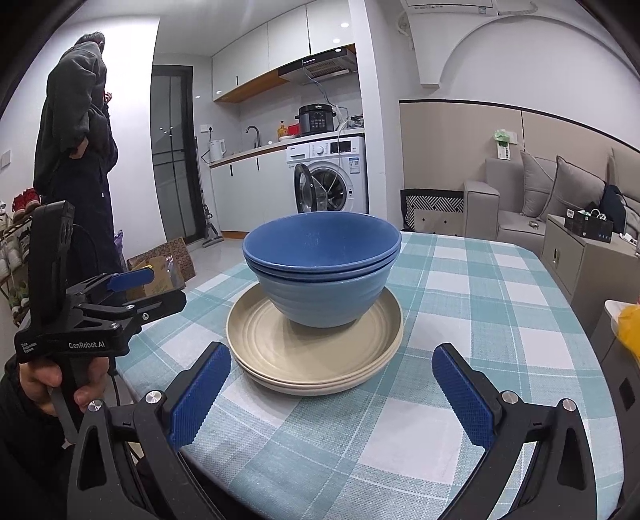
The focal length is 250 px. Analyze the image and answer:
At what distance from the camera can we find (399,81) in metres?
1.530

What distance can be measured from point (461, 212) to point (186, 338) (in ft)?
6.678

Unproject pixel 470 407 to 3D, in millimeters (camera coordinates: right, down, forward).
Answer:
(50, 47, 69)

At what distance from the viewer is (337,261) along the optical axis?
324 millimetres

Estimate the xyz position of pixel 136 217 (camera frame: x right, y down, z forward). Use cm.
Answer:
(-134.6, -40.7, 126.0)

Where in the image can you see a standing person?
[76, 132]

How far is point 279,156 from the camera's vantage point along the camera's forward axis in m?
1.833

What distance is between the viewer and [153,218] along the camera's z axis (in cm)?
138.0

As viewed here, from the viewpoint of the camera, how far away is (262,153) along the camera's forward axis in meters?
1.919

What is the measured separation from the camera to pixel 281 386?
7.54 inches

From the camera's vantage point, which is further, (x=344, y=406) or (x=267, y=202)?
(x=267, y=202)

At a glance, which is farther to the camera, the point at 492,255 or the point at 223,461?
the point at 492,255

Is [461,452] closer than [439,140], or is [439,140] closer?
[461,452]

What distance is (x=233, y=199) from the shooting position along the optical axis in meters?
2.333

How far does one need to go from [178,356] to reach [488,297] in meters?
0.466

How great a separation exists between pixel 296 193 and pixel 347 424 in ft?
5.867

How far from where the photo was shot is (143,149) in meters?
1.153

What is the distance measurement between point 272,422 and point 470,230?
1291 millimetres
